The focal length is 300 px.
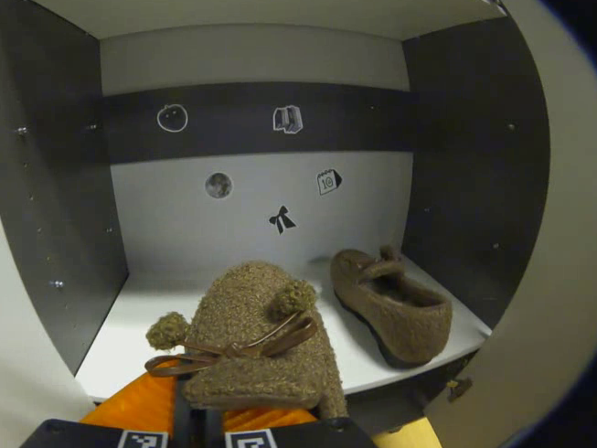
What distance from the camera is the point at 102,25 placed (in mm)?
235

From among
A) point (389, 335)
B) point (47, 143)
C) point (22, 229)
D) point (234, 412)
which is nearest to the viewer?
point (234, 412)

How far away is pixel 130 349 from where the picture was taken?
0.26 meters

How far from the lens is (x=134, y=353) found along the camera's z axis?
254 mm

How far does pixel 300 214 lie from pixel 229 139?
0.557 ft

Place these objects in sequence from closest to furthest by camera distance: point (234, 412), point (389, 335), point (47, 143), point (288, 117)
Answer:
point (234, 412)
point (47, 143)
point (389, 335)
point (288, 117)

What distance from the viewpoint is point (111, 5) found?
193mm

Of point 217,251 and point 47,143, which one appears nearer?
point 47,143

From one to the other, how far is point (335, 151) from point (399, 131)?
13.2 centimetres

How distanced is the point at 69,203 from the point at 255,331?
0.806 ft

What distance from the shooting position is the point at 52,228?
0.19 m

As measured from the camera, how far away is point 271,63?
14.32 inches

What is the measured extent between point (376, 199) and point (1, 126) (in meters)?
0.51

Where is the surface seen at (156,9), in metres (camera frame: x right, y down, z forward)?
(-0.142, -0.308, 0.238)

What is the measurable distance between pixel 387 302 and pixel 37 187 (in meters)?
0.35

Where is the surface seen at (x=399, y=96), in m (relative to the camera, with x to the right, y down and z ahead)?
(0.192, -0.234, 0.438)

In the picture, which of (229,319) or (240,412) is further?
(229,319)

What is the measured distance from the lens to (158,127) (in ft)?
1.14

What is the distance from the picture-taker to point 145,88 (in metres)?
0.32

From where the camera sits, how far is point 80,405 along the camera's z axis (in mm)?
163

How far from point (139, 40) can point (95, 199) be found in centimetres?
27.2

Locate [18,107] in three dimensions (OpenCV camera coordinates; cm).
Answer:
(-20.2, -10.7, 12.8)

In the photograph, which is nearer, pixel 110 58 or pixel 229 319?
pixel 229 319
